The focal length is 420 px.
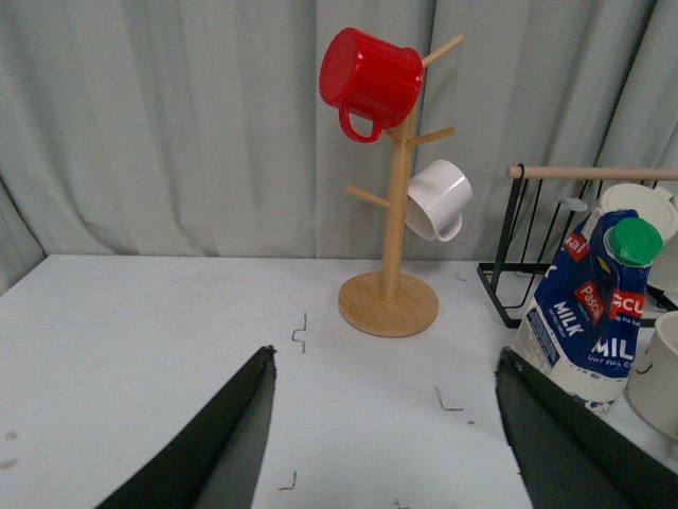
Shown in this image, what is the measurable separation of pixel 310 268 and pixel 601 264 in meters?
0.384

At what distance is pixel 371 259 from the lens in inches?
24.96

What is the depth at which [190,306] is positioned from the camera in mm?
531

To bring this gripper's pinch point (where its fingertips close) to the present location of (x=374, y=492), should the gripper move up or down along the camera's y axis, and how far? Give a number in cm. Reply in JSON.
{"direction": "down", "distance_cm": 16.0}

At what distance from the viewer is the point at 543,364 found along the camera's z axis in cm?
33.2

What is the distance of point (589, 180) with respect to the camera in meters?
0.522

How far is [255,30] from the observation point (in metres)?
0.438

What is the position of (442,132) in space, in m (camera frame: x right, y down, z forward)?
(0.091, -0.113, 0.371)

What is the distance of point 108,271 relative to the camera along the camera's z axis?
59.8 centimetres

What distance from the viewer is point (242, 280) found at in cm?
58.4

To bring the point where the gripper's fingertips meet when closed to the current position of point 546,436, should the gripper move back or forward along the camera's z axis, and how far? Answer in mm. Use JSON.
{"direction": "back", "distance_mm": 23}

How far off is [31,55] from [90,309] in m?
0.291

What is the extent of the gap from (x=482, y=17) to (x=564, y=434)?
468 millimetres

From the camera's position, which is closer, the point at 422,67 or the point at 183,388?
the point at 422,67

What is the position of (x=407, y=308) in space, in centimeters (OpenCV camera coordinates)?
(8.3, 5.7, 51.4)

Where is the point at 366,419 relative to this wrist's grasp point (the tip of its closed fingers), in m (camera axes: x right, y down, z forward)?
(0.016, 0.124, 0.287)

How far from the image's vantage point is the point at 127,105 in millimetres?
473

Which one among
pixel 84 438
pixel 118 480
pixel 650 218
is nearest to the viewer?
pixel 118 480

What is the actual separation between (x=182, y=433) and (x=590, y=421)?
0.071 m

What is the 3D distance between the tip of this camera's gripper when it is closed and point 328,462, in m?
0.290

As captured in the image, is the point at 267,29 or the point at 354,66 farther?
the point at 267,29

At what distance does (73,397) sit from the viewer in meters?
0.405

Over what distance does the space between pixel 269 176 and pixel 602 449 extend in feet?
1.647

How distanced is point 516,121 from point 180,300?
47.2cm

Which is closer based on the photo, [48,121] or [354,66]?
[354,66]

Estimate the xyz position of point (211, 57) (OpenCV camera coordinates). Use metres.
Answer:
(-0.135, -0.215, 0.445)

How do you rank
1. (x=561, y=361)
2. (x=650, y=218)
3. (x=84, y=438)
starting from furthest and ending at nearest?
(x=650, y=218) > (x=84, y=438) > (x=561, y=361)
